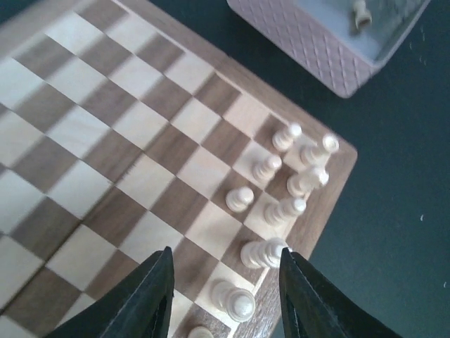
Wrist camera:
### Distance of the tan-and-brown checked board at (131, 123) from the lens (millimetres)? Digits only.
203

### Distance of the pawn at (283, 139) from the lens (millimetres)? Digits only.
215

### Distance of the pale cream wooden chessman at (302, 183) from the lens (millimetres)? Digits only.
196

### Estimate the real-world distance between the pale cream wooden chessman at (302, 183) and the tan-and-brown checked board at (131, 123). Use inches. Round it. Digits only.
5

